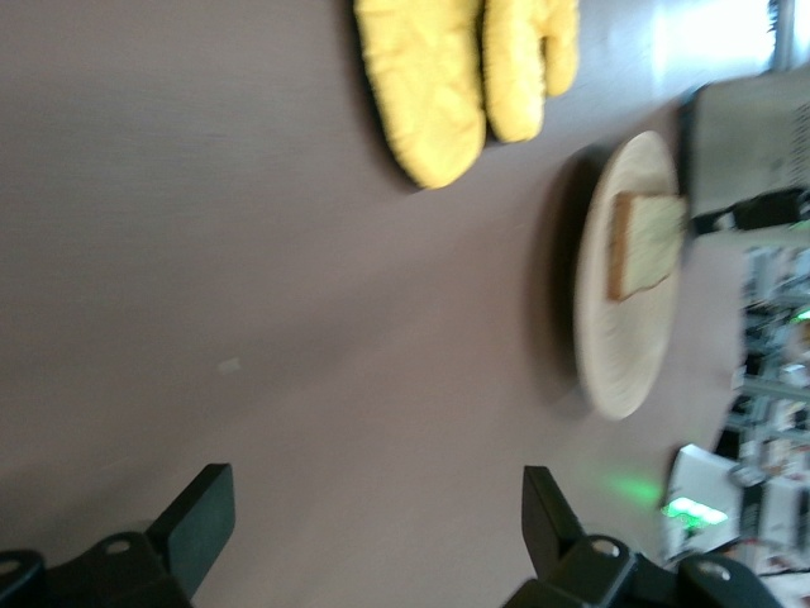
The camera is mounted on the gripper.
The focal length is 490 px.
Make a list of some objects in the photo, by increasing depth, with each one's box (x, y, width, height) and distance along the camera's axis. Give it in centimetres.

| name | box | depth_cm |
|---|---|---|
| yellow oven mitt | [354, 0, 132, 189] | 27.3 |
| yellow oven mitt | [483, 0, 95, 142] | 32.6 |
| bread slice | [608, 193, 79, 107] | 51.6 |
| beige plate | [575, 132, 103, 287] | 57.5 |
| white device with green light | [663, 445, 147, 116] | 87.3 |

